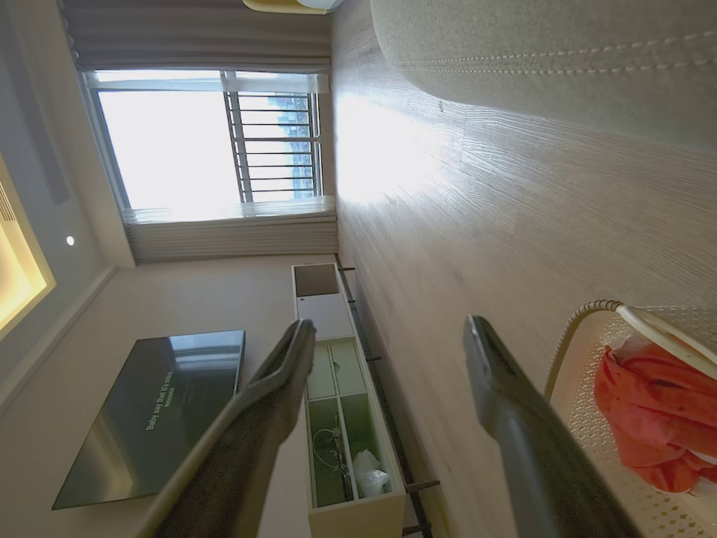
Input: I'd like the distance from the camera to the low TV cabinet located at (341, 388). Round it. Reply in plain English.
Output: From the look of it, the low TV cabinet located at (341, 388) is 1.8m from the camera.
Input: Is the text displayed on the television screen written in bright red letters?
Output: No, the text on the screen is in pale, whitish letters.
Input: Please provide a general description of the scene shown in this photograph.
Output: The photograph shows a bright living room viewed sideways, with a pale wood-look floor and a large curtained window. A television is mounted on the wall above a low cabinet, while an upholstered piece of furniture and a basket stand on the opposite side. Two dark gripper fingers extend into the view from the bottom edge.
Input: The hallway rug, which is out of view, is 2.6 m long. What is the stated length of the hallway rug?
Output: The hallway rug is stated to be 2.6 m long.
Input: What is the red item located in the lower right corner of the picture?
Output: A piece of red fabric
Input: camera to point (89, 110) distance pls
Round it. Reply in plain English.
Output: The distance between the lens and point (89, 110) is 3.2m.
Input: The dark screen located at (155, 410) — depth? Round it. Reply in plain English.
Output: The z-distance from the camera to the dark screen located at (155, 410) is 2.1m.
